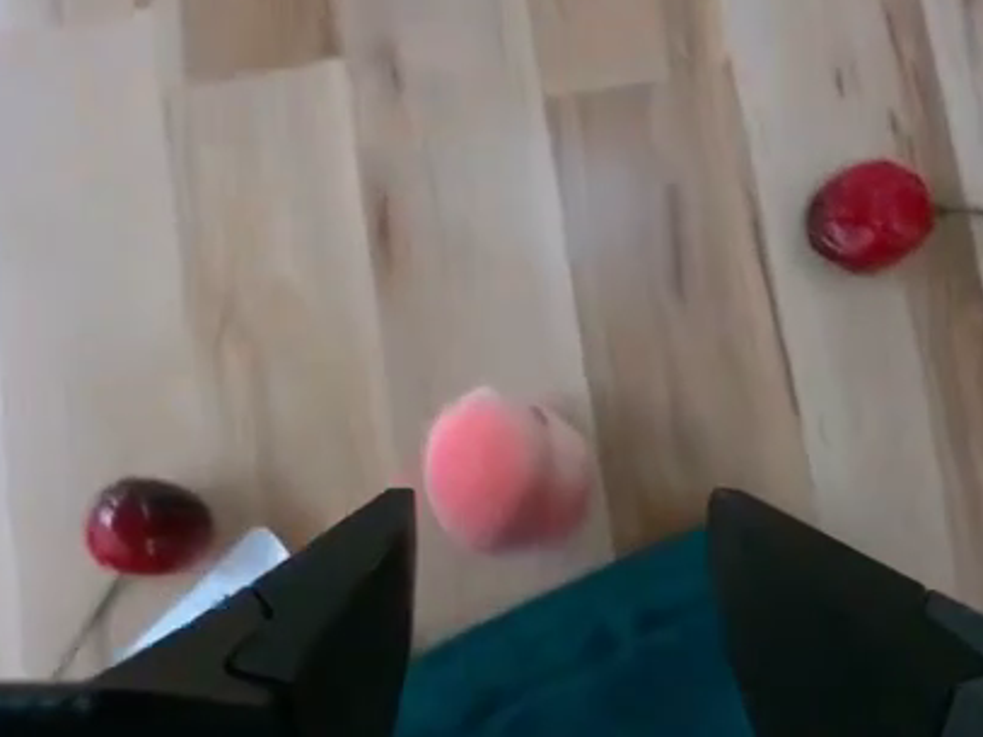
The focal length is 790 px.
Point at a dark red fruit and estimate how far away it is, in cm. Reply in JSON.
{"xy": [148, 520], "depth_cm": 15.8}
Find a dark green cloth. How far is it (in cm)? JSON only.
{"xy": [573, 721], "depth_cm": 15.6}
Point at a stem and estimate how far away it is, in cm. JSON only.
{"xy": [943, 209], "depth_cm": 17.1}
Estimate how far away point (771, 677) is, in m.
0.086
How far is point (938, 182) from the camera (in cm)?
17.2
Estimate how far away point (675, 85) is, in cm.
17.8
